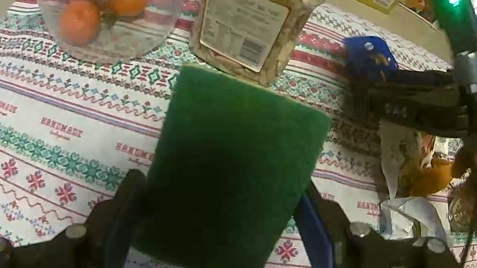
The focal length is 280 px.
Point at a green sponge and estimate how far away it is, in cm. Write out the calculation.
Position in the image: (239, 148)
Endpoints: (155, 153), (296, 204)
Size in pixels = sqrt((296 - 155)^2 + (204 - 153)^2) = 150 px
Actual size: about 5.4 cm
Distance from the camera = focal length * actual size / size in pixels = 280 * 5.4 / 150 = 10.1 cm
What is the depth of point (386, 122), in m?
0.224
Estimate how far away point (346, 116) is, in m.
0.248
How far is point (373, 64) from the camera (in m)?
0.243
